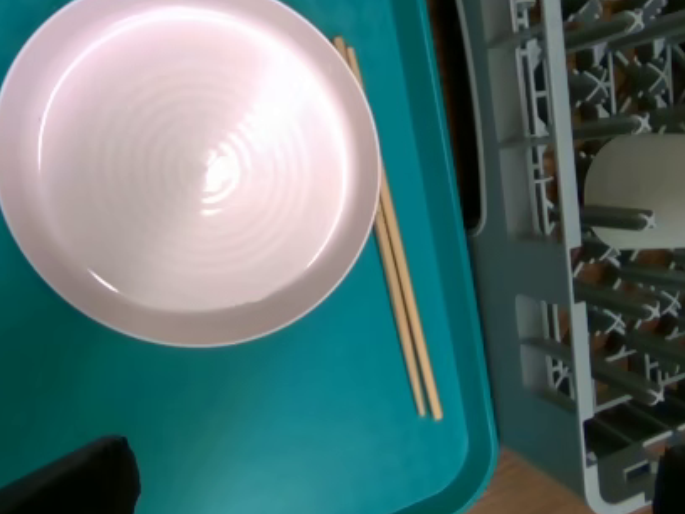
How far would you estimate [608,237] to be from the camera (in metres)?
0.329

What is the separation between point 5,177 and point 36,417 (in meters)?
0.125

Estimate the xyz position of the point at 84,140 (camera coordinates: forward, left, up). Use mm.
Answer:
(285, 126, 58)

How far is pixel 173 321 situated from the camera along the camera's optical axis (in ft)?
0.988

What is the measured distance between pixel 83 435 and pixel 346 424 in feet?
0.487

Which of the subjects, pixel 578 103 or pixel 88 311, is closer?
pixel 88 311

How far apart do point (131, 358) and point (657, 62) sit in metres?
0.384

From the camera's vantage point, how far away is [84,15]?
26.7 cm

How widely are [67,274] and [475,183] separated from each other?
0.768 feet

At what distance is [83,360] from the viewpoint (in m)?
0.302

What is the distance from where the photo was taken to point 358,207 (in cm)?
31.8

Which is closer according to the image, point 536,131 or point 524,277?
point 536,131

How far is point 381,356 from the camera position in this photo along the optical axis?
13.67 inches

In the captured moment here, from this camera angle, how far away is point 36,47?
0.861 ft

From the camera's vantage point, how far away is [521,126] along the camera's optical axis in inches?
11.22

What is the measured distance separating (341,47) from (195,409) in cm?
22.3

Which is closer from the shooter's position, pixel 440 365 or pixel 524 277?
pixel 524 277

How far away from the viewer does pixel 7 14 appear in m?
0.277

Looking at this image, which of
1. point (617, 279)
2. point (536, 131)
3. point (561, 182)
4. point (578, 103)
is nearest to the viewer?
point (561, 182)

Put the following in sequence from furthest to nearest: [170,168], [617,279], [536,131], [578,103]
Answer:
[617,279], [578,103], [170,168], [536,131]

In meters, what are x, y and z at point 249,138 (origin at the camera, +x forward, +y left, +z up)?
(0.307, 0.050, 0.064)

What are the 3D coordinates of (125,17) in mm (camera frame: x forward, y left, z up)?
(277, 104, 115)

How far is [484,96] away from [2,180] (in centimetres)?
24.3
